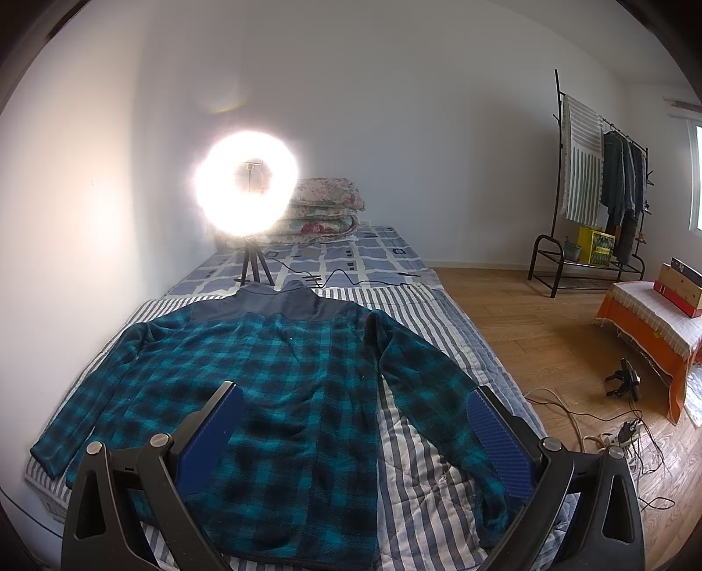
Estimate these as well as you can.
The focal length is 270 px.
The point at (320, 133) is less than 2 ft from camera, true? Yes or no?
no
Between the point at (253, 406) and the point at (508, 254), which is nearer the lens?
point at (253, 406)
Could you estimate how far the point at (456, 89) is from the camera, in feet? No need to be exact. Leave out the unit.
5
